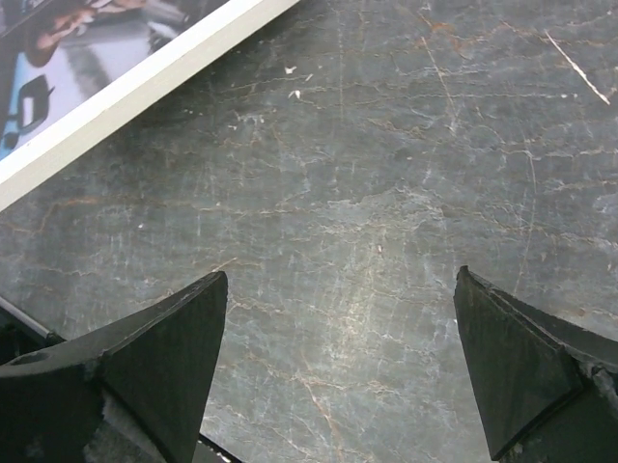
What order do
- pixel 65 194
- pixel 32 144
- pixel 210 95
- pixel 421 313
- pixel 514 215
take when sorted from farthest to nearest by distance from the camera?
pixel 65 194, pixel 210 95, pixel 32 144, pixel 421 313, pixel 514 215

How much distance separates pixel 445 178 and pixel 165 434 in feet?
0.862

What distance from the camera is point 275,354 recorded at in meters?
0.368

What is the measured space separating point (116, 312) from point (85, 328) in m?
0.054

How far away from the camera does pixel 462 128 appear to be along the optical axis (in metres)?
0.304

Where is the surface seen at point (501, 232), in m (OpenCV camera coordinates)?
(0.137, 0.001, 0.286)

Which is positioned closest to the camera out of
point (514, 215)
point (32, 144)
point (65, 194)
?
point (514, 215)

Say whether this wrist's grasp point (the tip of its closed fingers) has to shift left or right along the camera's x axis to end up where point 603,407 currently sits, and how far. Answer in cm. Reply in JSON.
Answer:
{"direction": "right", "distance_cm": 3.4}

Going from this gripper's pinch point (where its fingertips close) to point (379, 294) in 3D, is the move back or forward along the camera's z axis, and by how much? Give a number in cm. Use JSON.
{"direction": "forward", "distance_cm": 17.8}

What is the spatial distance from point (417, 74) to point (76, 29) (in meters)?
0.282

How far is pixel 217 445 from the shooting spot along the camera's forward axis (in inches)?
15.48

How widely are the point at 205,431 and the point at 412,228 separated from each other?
27.4 centimetres

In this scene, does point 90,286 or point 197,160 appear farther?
point 90,286

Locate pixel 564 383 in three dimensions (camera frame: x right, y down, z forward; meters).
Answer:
(0.046, 0.027, 0.071)

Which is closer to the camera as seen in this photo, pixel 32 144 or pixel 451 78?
pixel 451 78

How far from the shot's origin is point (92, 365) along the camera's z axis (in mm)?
73

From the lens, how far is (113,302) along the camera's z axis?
47.1 cm

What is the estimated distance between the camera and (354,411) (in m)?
0.330

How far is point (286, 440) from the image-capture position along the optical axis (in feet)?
1.175

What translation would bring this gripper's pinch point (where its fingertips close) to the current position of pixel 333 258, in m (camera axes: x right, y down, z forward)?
(0.010, 0.006, 0.199)

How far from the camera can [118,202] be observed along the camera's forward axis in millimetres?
477

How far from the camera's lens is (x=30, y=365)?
72 millimetres

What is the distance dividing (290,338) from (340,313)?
53 mm

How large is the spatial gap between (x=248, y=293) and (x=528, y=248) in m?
0.238

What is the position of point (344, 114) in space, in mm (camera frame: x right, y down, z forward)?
(30, -99, 352)

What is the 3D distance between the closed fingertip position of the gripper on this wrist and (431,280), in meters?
0.179

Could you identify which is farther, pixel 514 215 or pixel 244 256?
pixel 244 256
